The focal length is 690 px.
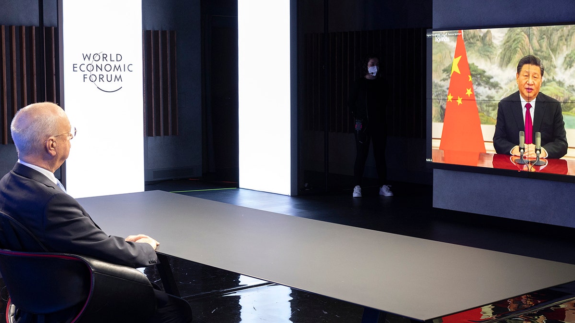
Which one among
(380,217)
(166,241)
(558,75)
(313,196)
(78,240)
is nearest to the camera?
(78,240)

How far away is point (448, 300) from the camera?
2050 millimetres

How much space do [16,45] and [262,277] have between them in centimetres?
683

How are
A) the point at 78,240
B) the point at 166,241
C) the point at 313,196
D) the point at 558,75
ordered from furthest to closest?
1. the point at 313,196
2. the point at 558,75
3. the point at 166,241
4. the point at 78,240

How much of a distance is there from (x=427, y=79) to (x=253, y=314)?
12.2 ft

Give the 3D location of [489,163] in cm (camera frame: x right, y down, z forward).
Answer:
(189, 2, 645)

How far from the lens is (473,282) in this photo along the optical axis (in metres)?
2.25

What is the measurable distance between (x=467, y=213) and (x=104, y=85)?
12.7 feet

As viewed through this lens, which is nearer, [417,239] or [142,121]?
[417,239]

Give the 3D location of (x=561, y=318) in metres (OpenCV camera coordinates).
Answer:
(1.55, 0.89, 3.88)

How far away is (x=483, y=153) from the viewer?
6480 millimetres

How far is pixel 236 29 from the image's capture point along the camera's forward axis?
30.1 feet

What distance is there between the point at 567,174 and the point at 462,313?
2459mm

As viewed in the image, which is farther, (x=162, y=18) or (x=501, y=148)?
(x=162, y=18)

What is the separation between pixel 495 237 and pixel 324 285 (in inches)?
166

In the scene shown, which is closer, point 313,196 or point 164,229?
point 164,229

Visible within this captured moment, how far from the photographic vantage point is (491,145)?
639cm

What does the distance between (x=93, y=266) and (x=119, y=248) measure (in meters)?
0.14

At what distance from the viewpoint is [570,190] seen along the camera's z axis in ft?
19.5

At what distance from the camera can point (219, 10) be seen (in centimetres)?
934

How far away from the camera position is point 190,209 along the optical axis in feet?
12.0

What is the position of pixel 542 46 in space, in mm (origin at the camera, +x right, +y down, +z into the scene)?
(2185, -989, 5910)

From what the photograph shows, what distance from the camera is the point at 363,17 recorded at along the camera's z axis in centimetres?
956
